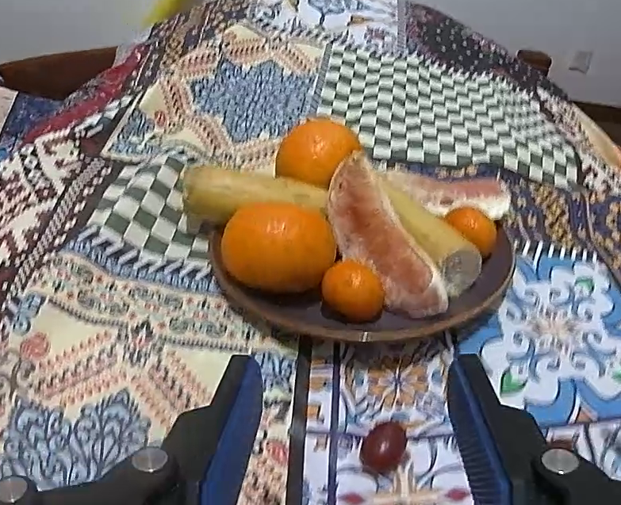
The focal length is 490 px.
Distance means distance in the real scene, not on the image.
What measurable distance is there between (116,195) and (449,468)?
0.880 feet

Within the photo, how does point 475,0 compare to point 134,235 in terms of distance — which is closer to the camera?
point 134,235

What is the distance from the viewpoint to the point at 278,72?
48.7 cm

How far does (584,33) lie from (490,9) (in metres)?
0.41

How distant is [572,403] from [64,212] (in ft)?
1.12

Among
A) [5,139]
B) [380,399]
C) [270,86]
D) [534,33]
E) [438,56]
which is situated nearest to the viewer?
[380,399]

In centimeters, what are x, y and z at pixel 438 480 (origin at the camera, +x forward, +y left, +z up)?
(20.3, -5.8, -10.7)

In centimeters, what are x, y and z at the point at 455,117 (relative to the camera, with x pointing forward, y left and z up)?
(46.3, -14.5, 13.6)

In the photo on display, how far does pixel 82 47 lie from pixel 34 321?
1.43 meters

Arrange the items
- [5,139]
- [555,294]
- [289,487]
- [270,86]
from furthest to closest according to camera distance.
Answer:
[5,139] > [270,86] > [555,294] > [289,487]

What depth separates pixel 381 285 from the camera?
0.25 meters

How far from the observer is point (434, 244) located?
261 mm

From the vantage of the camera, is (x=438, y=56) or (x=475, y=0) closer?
(x=438, y=56)

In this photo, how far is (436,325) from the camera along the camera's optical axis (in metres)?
0.24

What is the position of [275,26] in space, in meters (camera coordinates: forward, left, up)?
(0.525, 0.045, 0.262)

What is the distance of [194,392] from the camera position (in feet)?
0.75

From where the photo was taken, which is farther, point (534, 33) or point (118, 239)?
point (534, 33)

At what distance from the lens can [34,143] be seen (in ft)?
1.13

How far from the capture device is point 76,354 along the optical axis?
9.11 inches

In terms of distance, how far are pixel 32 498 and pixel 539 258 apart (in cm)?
31.9

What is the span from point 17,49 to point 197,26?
1.16m

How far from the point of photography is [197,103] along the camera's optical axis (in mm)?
444

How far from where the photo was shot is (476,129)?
1.451ft
